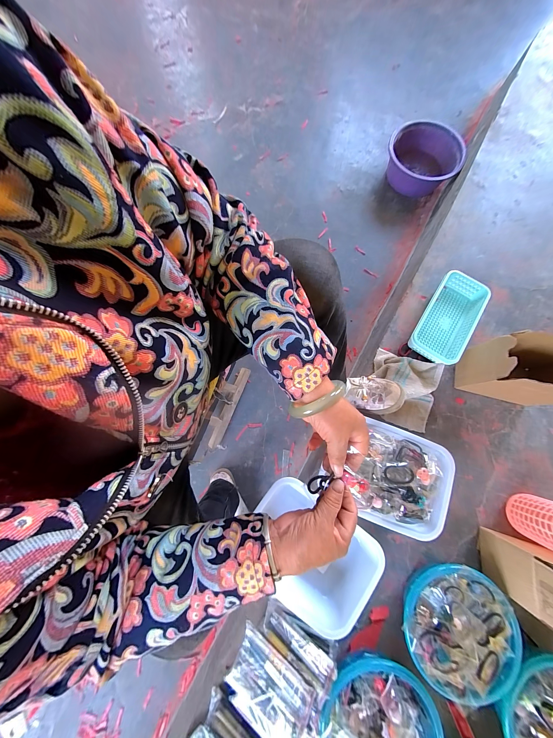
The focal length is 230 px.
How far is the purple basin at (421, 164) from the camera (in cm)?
90.6
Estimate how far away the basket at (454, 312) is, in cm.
64.8
